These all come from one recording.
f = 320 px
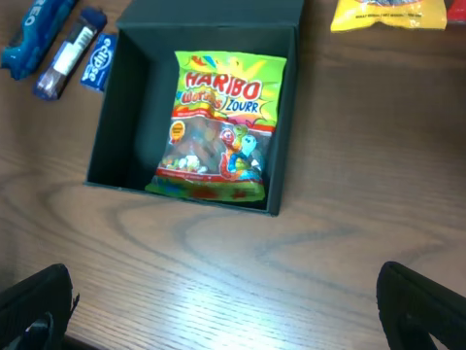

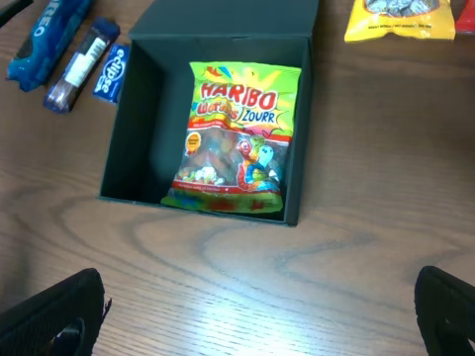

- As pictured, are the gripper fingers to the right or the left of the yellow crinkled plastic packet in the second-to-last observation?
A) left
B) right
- A) left
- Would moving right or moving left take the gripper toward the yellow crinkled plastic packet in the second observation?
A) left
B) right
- B) right
